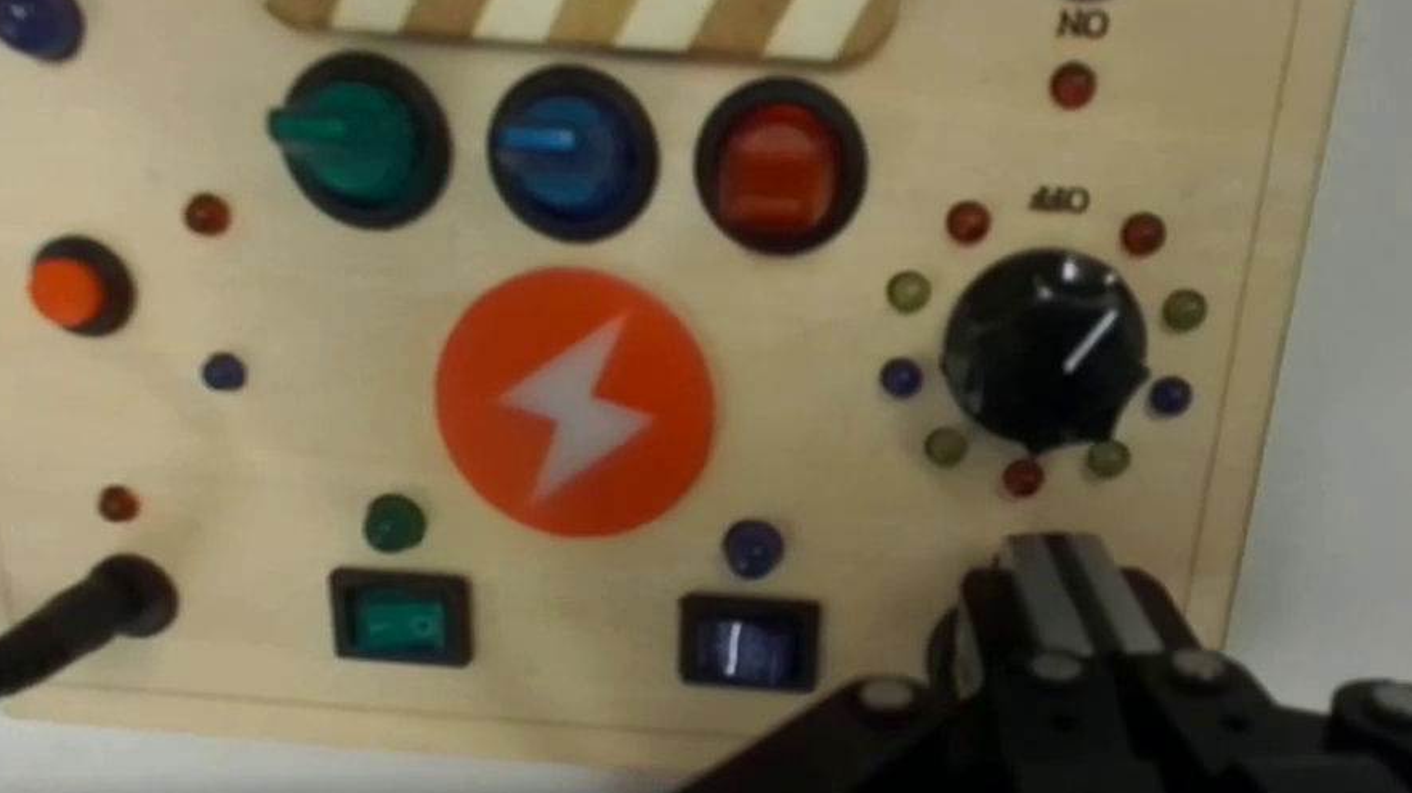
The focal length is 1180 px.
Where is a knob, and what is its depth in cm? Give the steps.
Position in the image: (1045, 348)
Opposite edges: (995, 434), (1099, 261)
Size in pixels = √((1099 - 995)² + (434 - 261)²) = 202 px
True size ≈ 2.6 cm
Depth = focal length · true size / size in pixels = 1180 · 2.6 / 202 = 15.2 cm
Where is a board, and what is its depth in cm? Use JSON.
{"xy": [808, 390], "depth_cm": 16.2}
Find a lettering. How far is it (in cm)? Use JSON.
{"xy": [1082, 23], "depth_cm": 14.4}
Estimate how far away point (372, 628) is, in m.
0.181
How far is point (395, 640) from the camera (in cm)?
18.1
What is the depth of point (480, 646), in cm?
18.2
